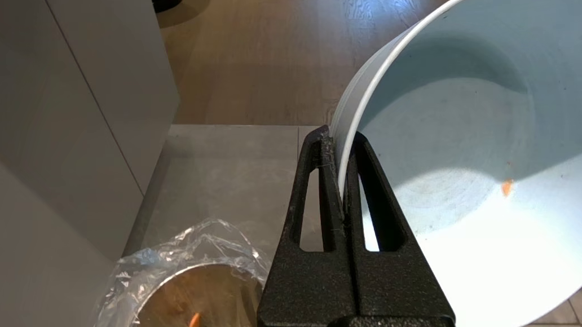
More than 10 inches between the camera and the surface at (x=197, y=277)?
Yes.

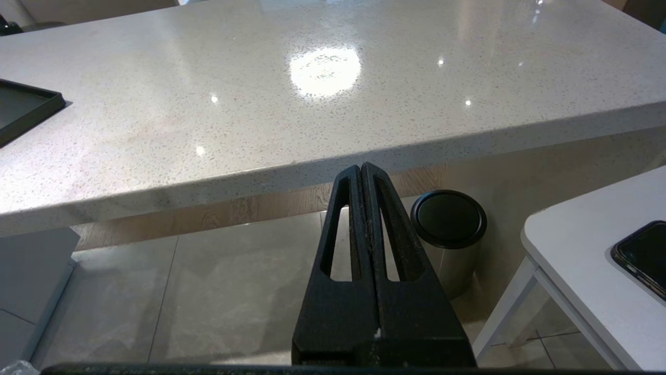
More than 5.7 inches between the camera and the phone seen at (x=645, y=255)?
Yes.

